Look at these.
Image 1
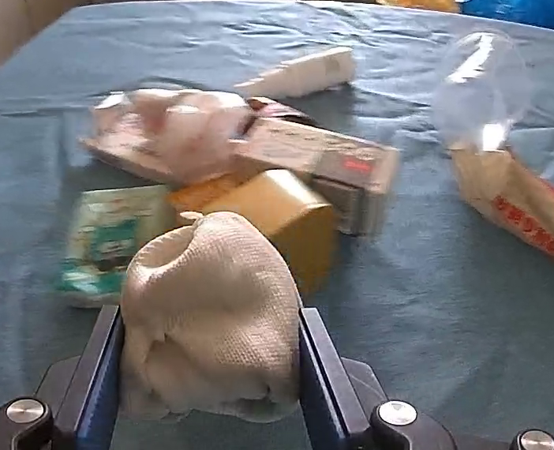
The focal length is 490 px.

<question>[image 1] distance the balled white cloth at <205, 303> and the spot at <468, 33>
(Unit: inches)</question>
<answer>19.4</answer>
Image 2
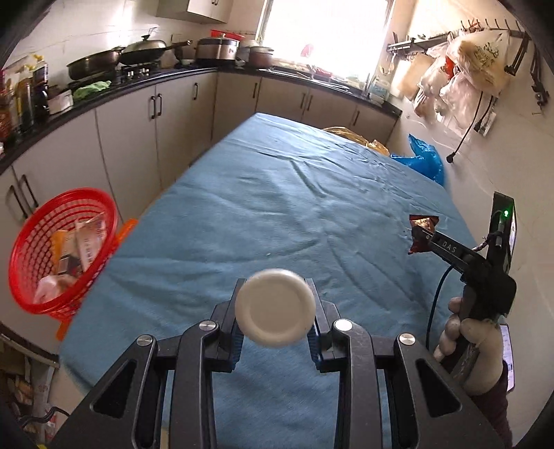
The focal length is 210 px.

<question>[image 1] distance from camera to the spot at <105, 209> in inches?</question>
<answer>10.5</answer>
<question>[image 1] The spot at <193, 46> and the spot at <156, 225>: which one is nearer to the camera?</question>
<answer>spot at <156, 225></answer>
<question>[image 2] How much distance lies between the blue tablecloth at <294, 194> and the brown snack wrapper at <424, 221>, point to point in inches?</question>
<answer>8.1</answer>
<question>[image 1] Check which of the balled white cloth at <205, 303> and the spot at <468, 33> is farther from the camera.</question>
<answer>spot at <468, 33></answer>
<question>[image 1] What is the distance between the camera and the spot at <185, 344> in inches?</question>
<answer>4.1</answer>
